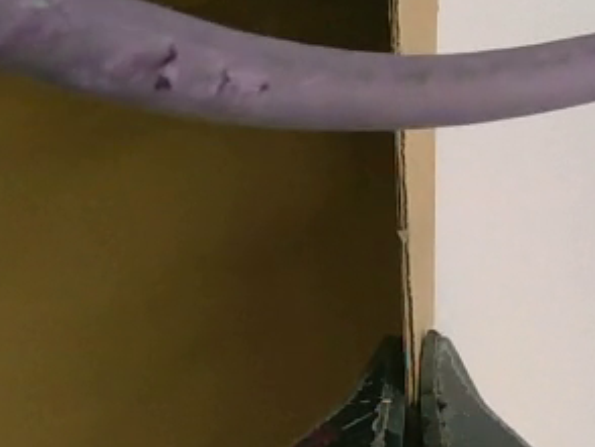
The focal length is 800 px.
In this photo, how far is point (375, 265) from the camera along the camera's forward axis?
20.9cm

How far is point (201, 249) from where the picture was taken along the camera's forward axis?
230 millimetres

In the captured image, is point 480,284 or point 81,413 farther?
point 480,284

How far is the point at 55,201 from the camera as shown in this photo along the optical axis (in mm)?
249

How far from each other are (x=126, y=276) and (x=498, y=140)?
0.374 metres

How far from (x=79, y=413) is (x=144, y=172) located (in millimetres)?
70

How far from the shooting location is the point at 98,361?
231mm

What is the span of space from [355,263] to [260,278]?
28 millimetres

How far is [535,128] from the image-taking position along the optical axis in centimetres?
53.4

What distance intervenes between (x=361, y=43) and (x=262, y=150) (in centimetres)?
4.1

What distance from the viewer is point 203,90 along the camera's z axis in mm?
76

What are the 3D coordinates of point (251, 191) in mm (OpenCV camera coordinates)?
(-12, -9, 228)

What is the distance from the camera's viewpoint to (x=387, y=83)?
8.2 cm

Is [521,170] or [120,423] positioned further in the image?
[521,170]

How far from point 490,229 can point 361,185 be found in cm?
37.9

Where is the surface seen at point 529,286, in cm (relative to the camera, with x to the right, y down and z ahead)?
(17.2, 4.7, 57.1)

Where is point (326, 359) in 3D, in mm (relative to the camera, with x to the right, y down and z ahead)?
(8, 35, 208)

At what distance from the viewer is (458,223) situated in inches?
22.97

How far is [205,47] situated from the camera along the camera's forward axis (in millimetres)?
75

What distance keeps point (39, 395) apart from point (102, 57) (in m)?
0.182
